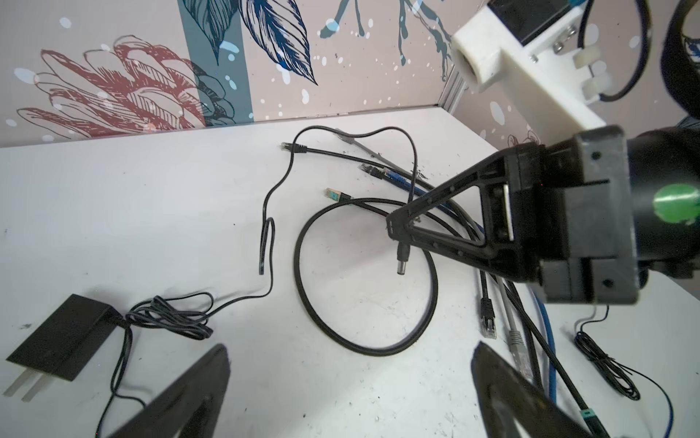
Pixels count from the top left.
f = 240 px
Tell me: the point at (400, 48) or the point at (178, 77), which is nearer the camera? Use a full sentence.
Of the point at (400, 48) and the point at (178, 77), the shallower in depth is the point at (178, 77).
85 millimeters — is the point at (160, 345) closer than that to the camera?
No.
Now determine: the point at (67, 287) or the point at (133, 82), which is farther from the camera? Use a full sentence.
Out of the point at (67, 287) and the point at (133, 82), the one further from the camera is the point at (133, 82).
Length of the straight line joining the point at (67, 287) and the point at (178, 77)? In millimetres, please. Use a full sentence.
Taking depth into account, the point at (67, 287) and the point at (178, 77) are 322 millimeters apart.
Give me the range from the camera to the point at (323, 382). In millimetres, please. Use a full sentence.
The scene depth at the point at (323, 382) is 219 millimeters.
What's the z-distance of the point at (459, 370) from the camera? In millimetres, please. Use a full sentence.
From the lens, the point at (459, 370) is about 249 millimeters away.
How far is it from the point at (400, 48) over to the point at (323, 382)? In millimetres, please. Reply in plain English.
Straight-line distance, the point at (400, 48) to the point at (323, 382): 634 millimeters.
